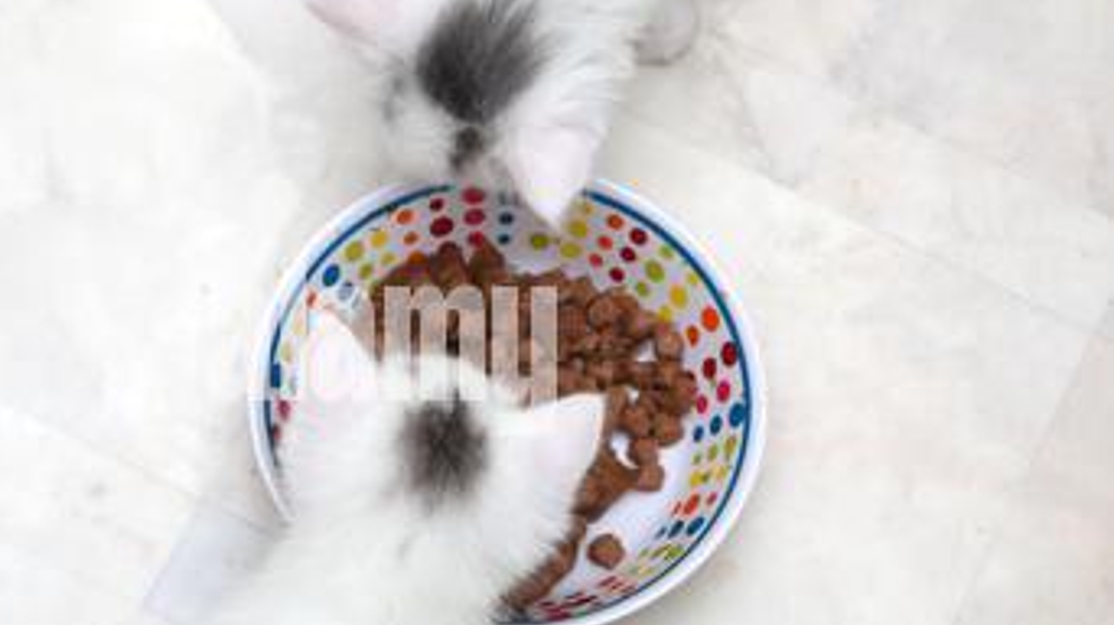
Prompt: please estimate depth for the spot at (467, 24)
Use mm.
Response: The camera is 627 mm from the spot at (467, 24).

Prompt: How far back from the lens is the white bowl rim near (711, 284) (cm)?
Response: 69.0 cm.

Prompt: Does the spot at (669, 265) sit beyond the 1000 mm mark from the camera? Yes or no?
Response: no

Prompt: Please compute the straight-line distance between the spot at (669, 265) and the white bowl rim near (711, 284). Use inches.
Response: Around 0.7 in.

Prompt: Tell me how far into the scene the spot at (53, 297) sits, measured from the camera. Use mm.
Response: 743 mm, roughly.

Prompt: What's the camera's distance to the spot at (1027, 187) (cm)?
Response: It's roughly 76.1 cm from the lens.

